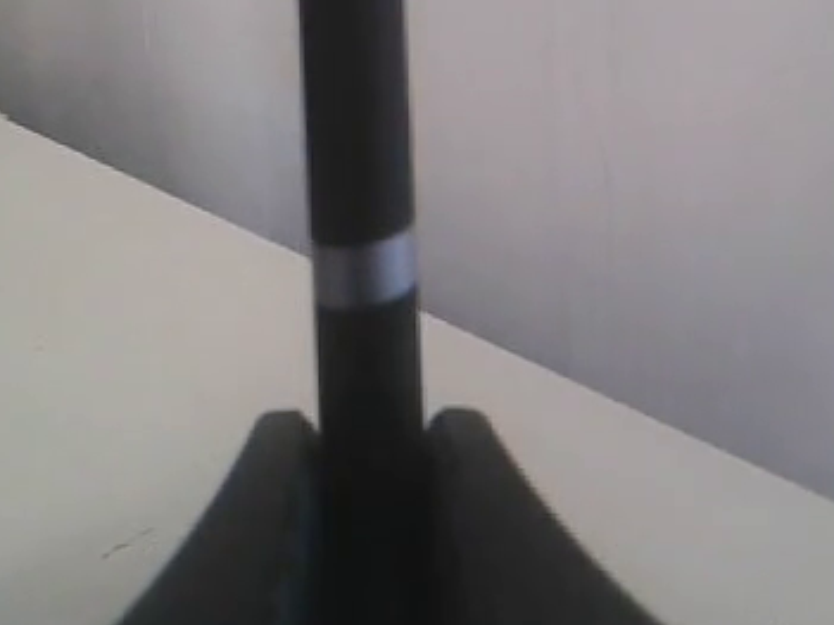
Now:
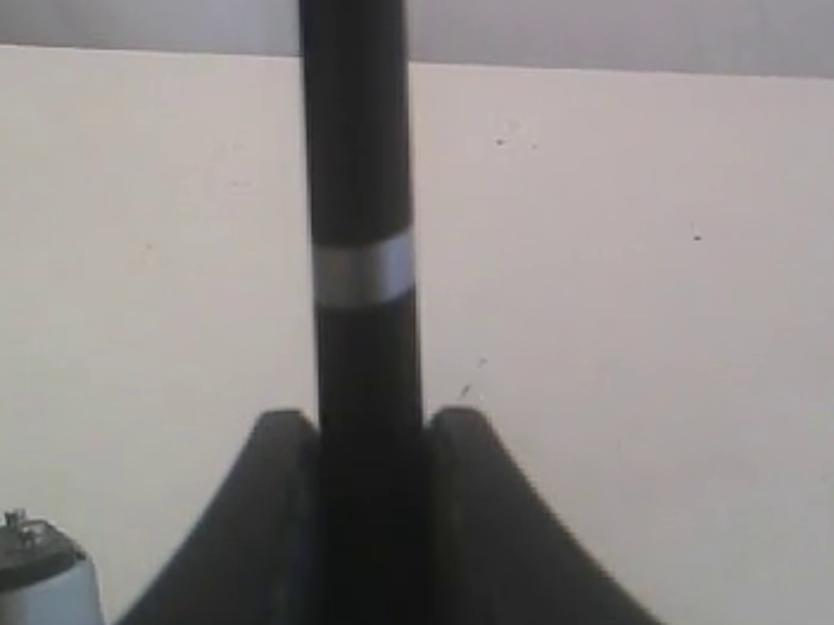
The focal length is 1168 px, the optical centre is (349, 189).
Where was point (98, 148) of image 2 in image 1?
[72, 262]
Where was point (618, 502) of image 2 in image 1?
out of view
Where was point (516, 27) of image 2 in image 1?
[441, 266]
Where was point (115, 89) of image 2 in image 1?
[119, 218]
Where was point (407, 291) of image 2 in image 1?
moved
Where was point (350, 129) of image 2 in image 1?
moved
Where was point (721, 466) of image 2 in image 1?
out of view
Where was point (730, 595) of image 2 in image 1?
out of view
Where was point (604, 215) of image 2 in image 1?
hidden
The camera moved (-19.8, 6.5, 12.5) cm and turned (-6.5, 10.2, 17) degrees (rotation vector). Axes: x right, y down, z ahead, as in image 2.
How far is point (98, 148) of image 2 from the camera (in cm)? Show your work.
Same point in image 1: (72, 262)
Lens distortion: small
With the camera's turn undone = (72, 262) rotated by (6.5, -10.2, -17) degrees = (-139, 245)
Disparity in x = -139 - 98 = -237 px
Pixels from centre = -139 - 349 = -488 px
Depth = (focal length * move right - pixels from centre * move ahead) / disparity = (1168 * (-19.8) - (-488) * 12.5) / (-237) = (-23126.4 - (-6100)) / (-237) = -17026.4 / (-237) = 71.8 cm
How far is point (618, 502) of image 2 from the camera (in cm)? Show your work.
Same point in image 1: out of view, so can't triangulate
Depth by eye ≈ 38.3 cm
